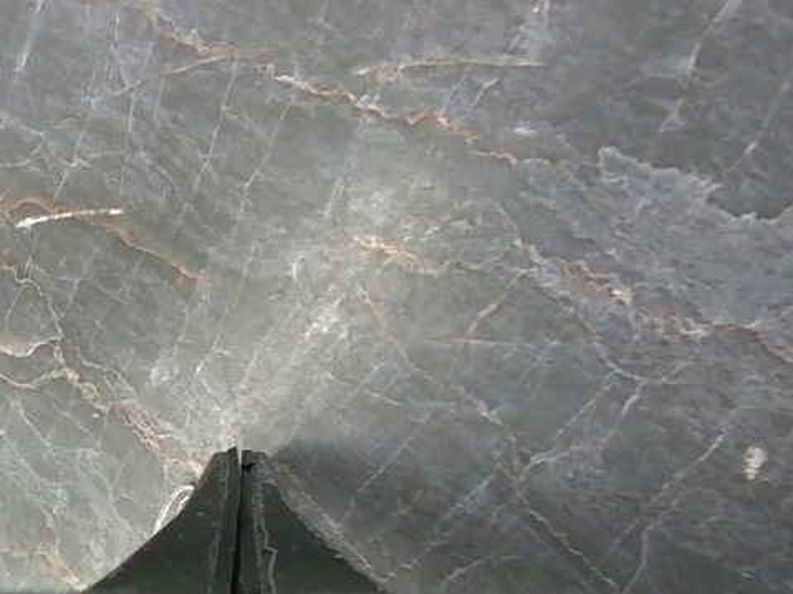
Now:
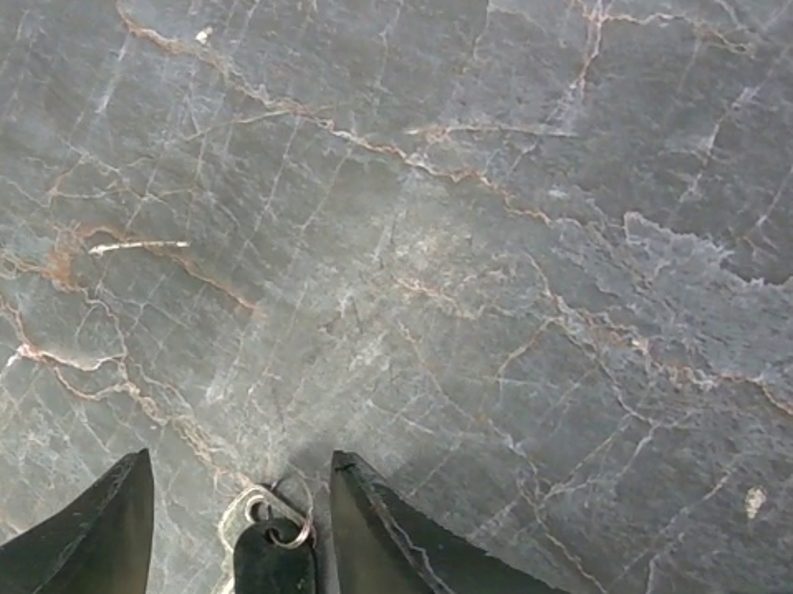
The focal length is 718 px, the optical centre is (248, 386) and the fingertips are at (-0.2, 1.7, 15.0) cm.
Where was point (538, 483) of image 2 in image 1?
[517, 454]
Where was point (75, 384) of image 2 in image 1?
[8, 373]
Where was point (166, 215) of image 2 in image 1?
[97, 181]
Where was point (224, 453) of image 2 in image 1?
[173, 439]
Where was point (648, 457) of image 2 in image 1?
[635, 418]
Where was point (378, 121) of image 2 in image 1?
[323, 62]
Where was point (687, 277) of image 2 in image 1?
[670, 216]
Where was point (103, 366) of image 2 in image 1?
[37, 351]
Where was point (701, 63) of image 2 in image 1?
out of view
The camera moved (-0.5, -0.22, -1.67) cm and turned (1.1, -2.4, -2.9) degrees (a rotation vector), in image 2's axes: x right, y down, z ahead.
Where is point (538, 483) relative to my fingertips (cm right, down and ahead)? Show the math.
Match in image 1: (517, 454)
Lens distortion: small
Corrected for the turn = (517, 454) rotated by (-1.1, 2.4, 2.9) degrees = (548, 484)
Parallax in x = 548 − 538 = 10 px
Pixels from centre = 548 − 248 = 300 px
Depth = (focal length × move right − pixels from centre × move ahead) / parallax = (718 × (-0.5) − 300 × (-1.67)) / 10 = (-359 − (-501)) / 10 = 142 / 10 = 14.2 cm
Right of the camera = (x − centre x) × depth / focal length = (538 − 248) × 14.2 / 718 = 5.7 cm
Down from the camera = (y − centre y) × depth / focal length = (483 − 386) × 14.2 / 718 = 1.9 cm
Offset = (right, down, depth) − fingertips = (5.7, 1.9, 14.2) − (-0.2, 1.7, 15.0) = (5.9, 0.2, -0.8) cm
Between the fingers? no
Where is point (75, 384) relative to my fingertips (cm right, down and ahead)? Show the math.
Match in image 1: (8, 373)
Lens distortion: small
Corrected for the turn = (8, 373) rotated by (-1.1, 2.4, 2.9) degrees = (42, 376)
Parallax in x = 42 − 75 = -33 px
Pixels from centre = 42 − 248 = -206 px
Depth = (focal length × move right − pixels from centre × move ahead) / parallax = (718 × (-0.5) − (-206) × (-1.67)) / (-33) = (-359 − 344.02) / (-33) = -703.02 / (-33) = 21.3 cm
Right of the camera = (x − centre x) × depth / focal length = (75 − 248) × 21.3 / 718 = -5.1 cm
Down from the camera = (y − centre y) × depth / focal length = (384 − 386) × 21.3 / 718 = -0.1 cm
Offset = (right, down, depth) − fingertips = (-5.1, -0.1, 21.3) − (-0.2, 1.7, 15.0) = (-4.9, -1.8, 6.3) cm
Between the fingers? no
